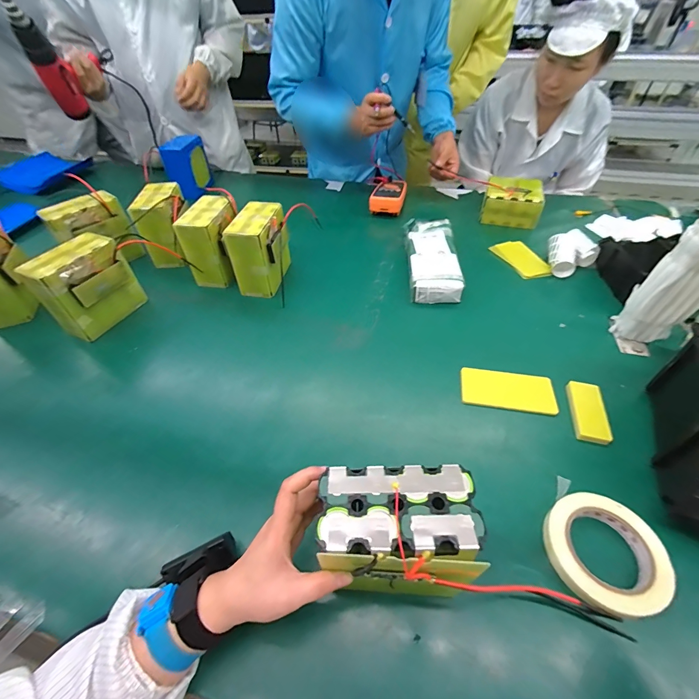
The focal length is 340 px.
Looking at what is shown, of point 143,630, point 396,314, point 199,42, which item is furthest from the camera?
point 199,42

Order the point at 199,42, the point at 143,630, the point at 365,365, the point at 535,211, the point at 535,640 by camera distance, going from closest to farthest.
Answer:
the point at 143,630 → the point at 535,640 → the point at 365,365 → the point at 535,211 → the point at 199,42

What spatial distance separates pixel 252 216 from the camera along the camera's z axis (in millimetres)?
671

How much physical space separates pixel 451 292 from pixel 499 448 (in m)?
0.320

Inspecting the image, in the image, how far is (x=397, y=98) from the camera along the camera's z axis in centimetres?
96.7

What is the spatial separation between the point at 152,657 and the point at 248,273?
57.8 centimetres

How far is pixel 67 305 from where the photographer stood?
57.8cm

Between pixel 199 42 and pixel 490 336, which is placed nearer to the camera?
pixel 490 336

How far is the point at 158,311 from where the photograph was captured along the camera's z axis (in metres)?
0.733

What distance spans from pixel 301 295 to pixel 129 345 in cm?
34.8

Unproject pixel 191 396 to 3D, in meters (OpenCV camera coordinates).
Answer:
(-0.264, 0.078, 0.564)

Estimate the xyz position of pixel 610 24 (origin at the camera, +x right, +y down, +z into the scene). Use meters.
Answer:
(0.592, -0.736, 0.764)

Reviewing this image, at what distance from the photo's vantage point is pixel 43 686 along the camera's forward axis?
10.79 inches

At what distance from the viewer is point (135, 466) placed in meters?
0.479

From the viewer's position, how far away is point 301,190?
1.109 meters

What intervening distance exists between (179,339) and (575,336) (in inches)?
29.78

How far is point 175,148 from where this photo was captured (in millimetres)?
1024

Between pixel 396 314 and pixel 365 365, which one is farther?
pixel 396 314

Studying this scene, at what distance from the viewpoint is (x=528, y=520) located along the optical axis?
405 mm

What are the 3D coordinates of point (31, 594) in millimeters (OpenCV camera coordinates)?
(-346, 266, 367)

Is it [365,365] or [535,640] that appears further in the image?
[365,365]

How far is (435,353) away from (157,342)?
542mm

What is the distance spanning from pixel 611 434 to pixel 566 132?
100.5 centimetres
